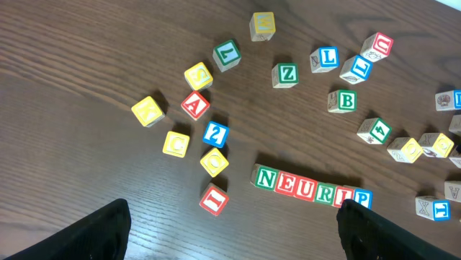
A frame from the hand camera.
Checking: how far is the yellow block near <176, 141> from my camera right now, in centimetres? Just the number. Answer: 31.3
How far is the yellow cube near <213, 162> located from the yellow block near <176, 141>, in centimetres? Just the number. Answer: 5.7
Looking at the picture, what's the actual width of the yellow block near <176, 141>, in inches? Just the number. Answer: 1.2
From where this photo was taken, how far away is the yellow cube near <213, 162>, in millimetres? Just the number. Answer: 320
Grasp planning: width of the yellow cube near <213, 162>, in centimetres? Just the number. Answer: 2.9
